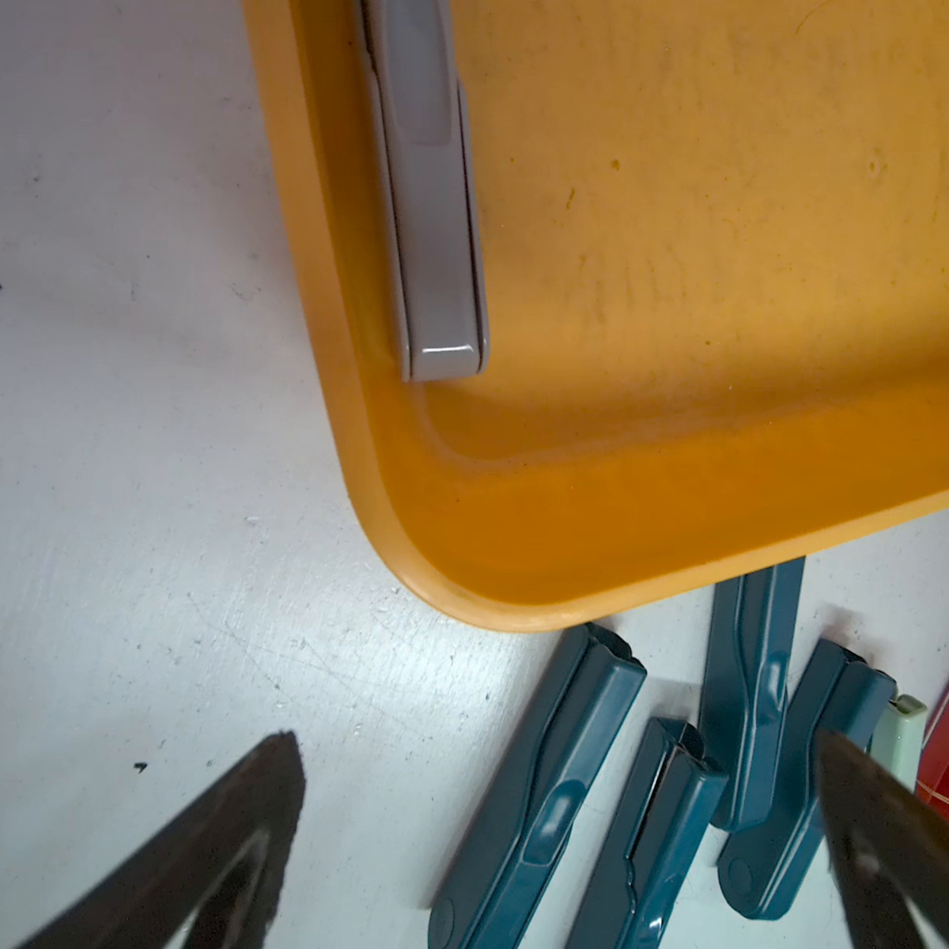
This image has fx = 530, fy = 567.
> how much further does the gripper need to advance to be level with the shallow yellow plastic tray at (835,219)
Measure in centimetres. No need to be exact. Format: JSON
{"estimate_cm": 20}
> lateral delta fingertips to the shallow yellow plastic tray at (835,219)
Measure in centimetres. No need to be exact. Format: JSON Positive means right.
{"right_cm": 13}
